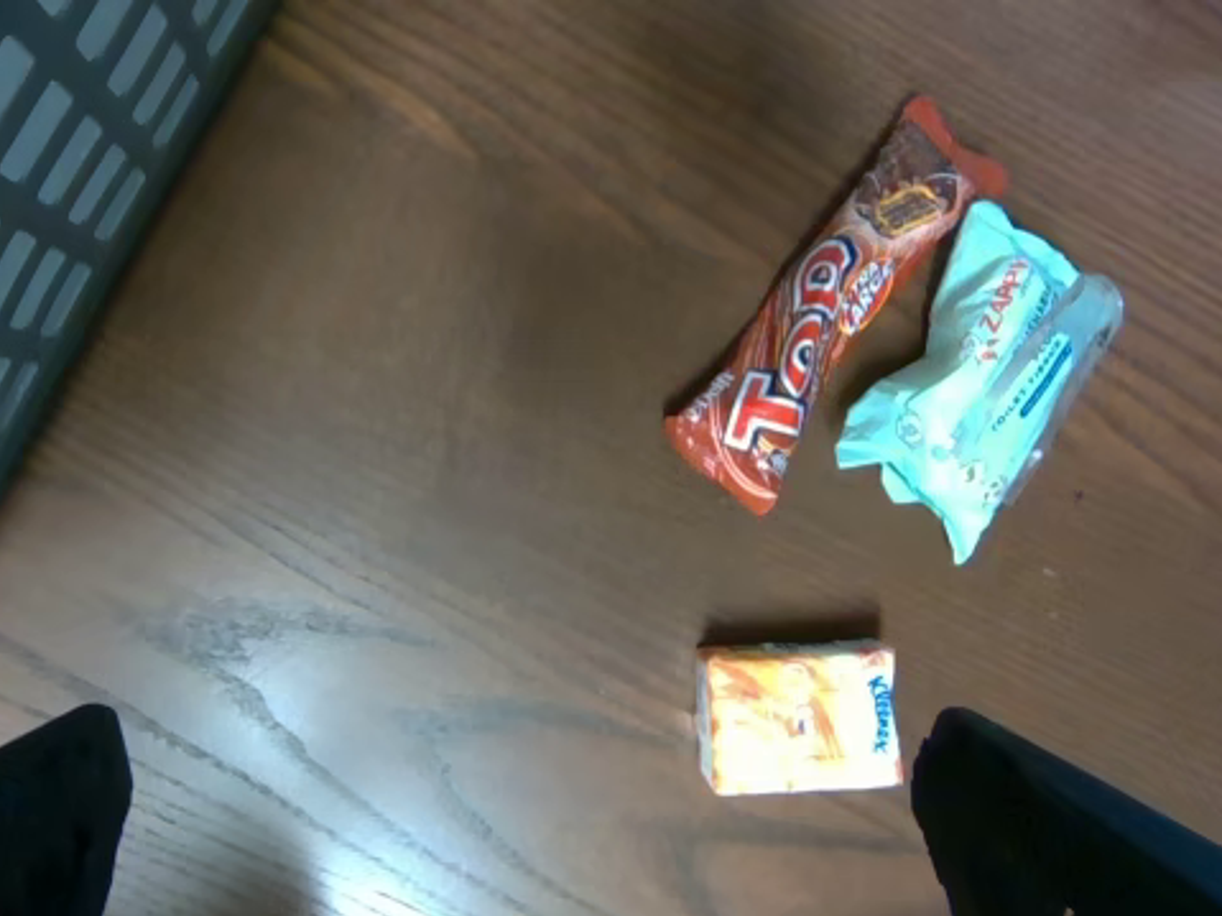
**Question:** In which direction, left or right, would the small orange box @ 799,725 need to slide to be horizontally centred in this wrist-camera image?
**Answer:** left

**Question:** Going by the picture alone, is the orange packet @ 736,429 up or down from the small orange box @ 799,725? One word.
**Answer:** up

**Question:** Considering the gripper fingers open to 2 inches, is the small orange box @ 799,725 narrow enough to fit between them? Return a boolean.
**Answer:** false

